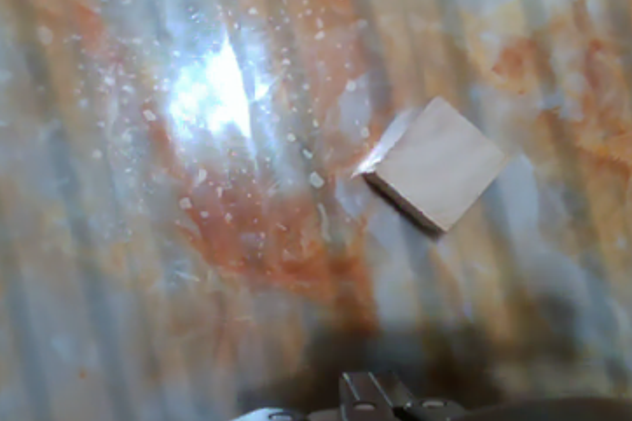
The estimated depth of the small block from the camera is 0.390m.
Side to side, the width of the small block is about 0.049m.
